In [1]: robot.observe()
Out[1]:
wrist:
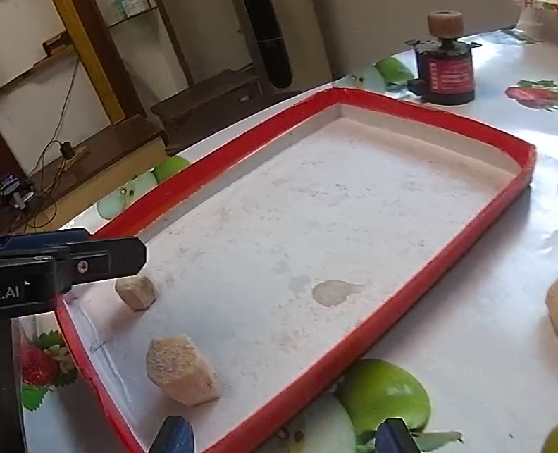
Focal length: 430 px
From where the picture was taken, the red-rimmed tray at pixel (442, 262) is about 20 cm away.
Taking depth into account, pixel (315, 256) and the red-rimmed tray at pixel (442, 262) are 8 cm apart.
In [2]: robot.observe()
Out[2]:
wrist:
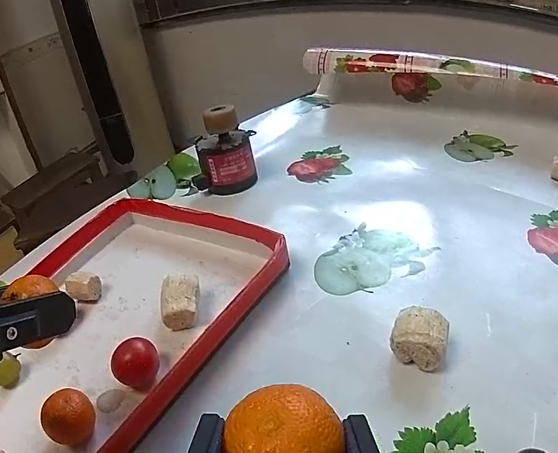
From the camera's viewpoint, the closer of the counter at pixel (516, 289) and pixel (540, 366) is pixel (540, 366).
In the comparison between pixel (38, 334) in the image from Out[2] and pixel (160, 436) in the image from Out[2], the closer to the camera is pixel (38, 334) in the image from Out[2].
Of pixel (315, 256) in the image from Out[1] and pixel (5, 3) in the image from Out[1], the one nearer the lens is pixel (315, 256) in the image from Out[1].
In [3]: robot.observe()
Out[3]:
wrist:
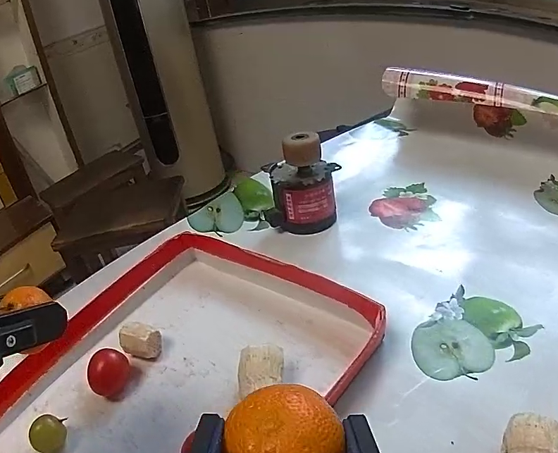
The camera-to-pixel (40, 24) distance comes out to 171 cm.
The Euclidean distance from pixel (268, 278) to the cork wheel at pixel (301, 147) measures 12 cm.
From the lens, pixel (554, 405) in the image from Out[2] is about 20 cm away.
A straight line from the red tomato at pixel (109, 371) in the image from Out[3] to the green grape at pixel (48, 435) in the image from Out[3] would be 6 cm long.
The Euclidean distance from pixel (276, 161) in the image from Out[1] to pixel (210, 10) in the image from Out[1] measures 202 cm.
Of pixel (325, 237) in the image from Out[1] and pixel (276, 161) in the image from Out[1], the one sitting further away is pixel (276, 161) in the image from Out[1].
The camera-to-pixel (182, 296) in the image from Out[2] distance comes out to 29 cm.
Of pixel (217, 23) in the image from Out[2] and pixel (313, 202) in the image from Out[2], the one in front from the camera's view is pixel (313, 202) in the image from Out[2].
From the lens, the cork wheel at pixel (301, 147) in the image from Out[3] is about 37 cm away.
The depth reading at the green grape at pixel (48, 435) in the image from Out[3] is 23 cm.
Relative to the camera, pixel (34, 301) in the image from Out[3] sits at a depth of 19 cm.
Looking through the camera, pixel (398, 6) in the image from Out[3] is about 127 cm away.
